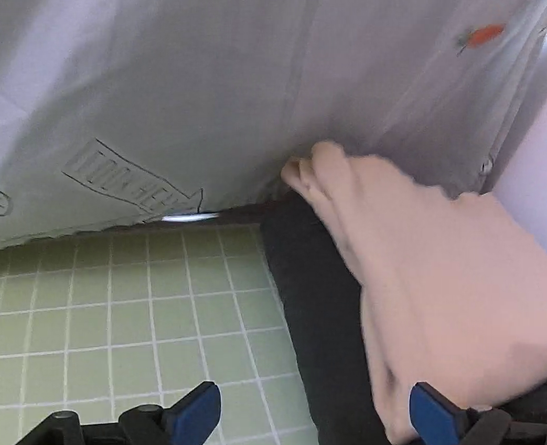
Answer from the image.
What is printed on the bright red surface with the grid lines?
The gridded surface is pale green, not red; only light grid lines show on it.
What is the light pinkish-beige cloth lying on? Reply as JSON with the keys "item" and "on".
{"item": "pinkish-beige cloth", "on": "black fabric"}
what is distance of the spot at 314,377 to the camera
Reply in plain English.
The distance between the lens and the spot at 314,377 is 26.0 cm.
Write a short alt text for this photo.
Gripper near folded cloth on a gridded surface
